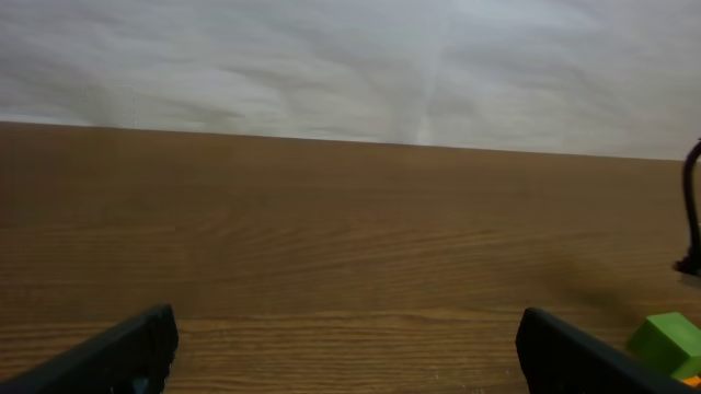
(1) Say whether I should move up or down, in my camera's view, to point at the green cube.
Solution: down
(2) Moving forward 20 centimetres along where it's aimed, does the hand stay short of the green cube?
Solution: no
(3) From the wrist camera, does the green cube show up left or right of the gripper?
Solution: right
